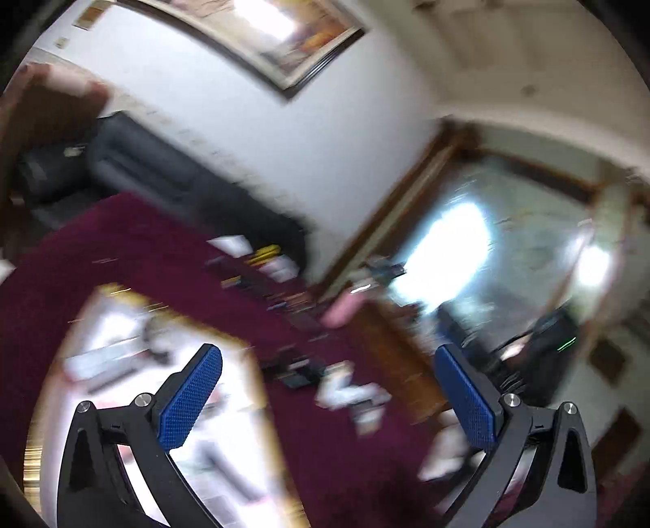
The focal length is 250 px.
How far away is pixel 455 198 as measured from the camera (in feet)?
5.606

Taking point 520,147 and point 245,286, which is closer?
point 245,286

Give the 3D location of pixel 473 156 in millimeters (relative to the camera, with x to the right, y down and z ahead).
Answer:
(1259, -1004, 1685)

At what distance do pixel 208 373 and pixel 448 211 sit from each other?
1992 millimetres

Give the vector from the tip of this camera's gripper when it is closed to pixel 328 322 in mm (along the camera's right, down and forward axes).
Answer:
(12, 122, 679)

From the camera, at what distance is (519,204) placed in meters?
1.294

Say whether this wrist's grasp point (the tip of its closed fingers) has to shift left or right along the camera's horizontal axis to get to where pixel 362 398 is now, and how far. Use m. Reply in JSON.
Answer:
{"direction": "right", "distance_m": 0.078}

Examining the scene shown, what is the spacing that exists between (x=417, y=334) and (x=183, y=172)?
158.7 cm

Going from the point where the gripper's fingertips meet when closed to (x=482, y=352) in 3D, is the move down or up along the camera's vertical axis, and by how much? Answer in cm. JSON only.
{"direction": "down", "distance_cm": 2.2}

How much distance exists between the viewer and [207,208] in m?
1.317

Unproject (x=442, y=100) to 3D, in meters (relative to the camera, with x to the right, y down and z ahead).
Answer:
(1.095, -1.628, 1.721)

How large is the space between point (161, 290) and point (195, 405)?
34.8 cm

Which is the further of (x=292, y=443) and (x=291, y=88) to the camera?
(x=291, y=88)

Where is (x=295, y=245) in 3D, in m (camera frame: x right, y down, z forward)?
(-0.207, -0.207, 1.749)

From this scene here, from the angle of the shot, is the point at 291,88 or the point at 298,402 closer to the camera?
the point at 298,402

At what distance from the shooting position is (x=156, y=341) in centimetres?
23.2

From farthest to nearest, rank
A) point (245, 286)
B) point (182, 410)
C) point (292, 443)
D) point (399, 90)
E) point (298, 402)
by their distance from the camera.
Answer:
1. point (399, 90)
2. point (245, 286)
3. point (298, 402)
4. point (292, 443)
5. point (182, 410)

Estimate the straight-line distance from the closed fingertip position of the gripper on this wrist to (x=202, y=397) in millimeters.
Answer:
70

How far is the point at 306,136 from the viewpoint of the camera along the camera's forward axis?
157.5 centimetres

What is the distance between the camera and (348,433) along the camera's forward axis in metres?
0.369

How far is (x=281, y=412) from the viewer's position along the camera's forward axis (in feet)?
1.056

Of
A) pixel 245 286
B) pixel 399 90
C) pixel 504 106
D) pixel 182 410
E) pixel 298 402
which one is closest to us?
pixel 182 410

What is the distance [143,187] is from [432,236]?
76.34 inches

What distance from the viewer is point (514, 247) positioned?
125.2cm

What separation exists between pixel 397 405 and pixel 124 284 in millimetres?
676

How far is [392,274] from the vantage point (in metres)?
1.541

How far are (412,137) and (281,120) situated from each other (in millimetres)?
1161
